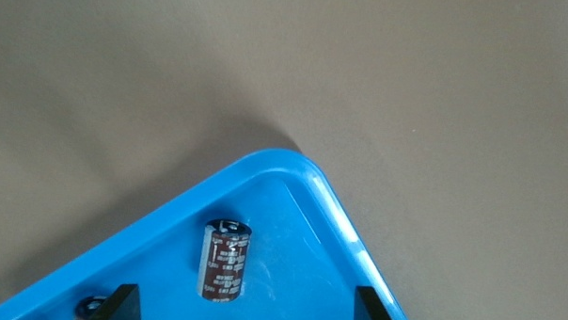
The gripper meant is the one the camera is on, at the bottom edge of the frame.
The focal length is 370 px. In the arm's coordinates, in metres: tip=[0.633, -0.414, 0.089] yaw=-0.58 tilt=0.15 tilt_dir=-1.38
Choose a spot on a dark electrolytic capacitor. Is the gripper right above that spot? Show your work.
Dark electrolytic capacitor: pixel (226, 236)
Spot straight below the gripper: (242, 249)
Error right in the image: about -0.010 m
Error up in the image: about 0.009 m
Image right, in the arm's axes = (cos(yaw), sin(yaw)) = (cos(-0.58), sin(-0.58)) = (0.836, -0.548)
Image up, in the arm's axes = (-sin(yaw), cos(yaw)) = (0.548, 0.836)
Move = error right * image right + error up * image up = -0.010 * (0.836, -0.548) + 0.009 * (0.548, 0.836) = (-0.003, 0.013) m
New position = tip + move = (0.633, -0.414) + (-0.003, 0.013) = (0.630, -0.401) m
Distance to move = sqrt((-0.003)^2 + 0.013^2) = 0.013 m
Lined up (within 0.02 m)? 0.013 < 0.02, so yes
